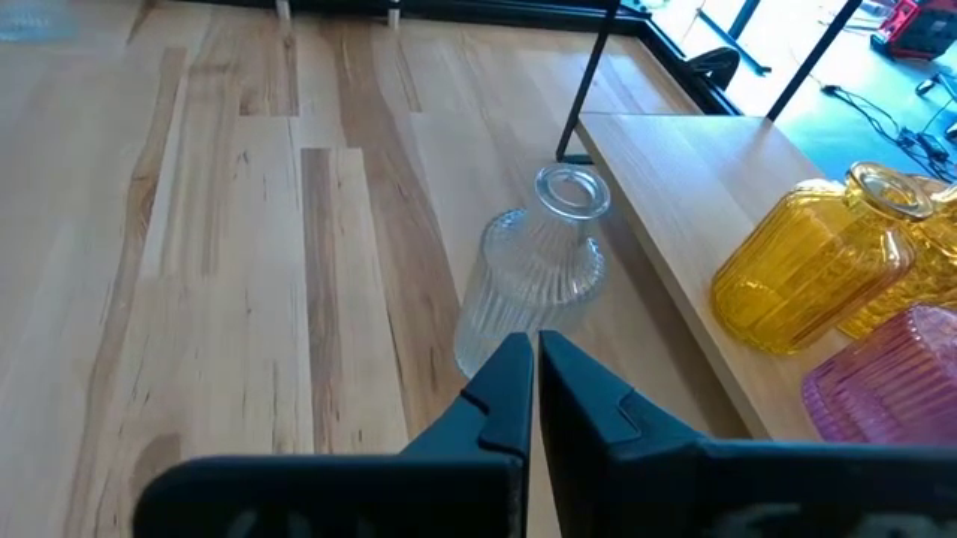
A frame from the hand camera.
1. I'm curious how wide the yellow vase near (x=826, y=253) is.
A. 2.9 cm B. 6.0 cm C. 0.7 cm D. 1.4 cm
B
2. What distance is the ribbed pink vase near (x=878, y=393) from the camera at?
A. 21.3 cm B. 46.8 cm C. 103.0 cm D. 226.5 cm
A
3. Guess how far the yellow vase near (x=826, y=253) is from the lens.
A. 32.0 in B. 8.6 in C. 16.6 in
B
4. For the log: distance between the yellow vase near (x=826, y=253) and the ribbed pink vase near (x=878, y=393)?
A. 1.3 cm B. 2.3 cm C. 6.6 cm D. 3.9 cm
C
